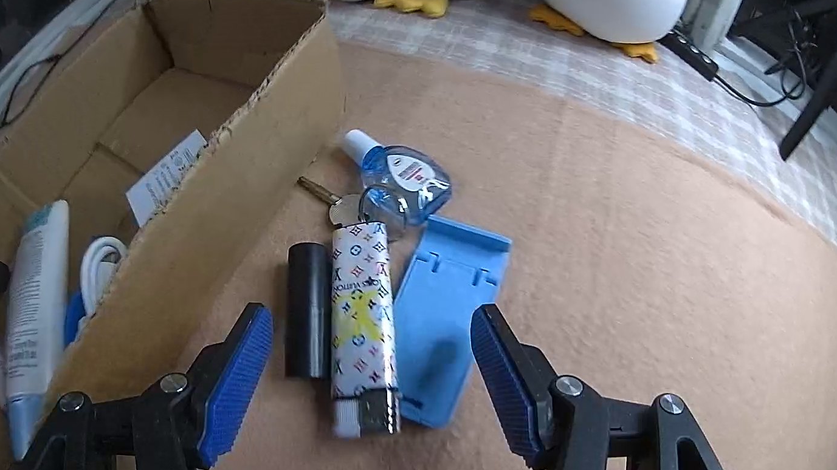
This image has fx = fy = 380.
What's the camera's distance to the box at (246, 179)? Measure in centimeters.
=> Approx. 12.9 cm
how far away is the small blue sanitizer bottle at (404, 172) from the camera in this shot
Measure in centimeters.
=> Approx. 15.3 cm
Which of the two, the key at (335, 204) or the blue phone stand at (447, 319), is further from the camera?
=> The key
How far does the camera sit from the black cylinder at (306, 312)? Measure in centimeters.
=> Approx. 13.1 cm
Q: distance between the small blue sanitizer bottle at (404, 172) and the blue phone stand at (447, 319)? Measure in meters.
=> Approx. 0.061 m
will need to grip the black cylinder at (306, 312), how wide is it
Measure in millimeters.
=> Approx. 17 mm
